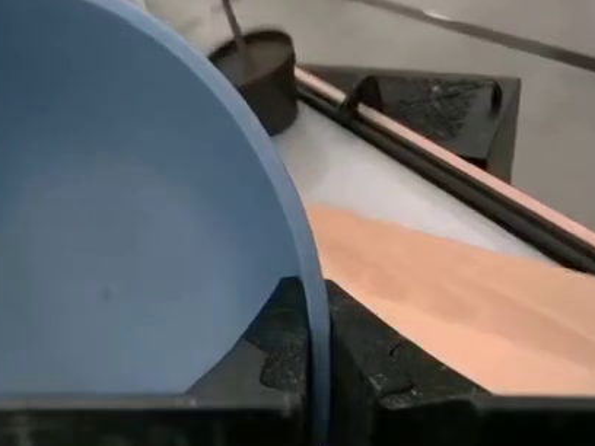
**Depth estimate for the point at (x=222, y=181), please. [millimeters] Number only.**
120

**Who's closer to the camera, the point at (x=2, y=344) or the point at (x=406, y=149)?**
point at (x=2, y=344)

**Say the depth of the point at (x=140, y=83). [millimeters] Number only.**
112

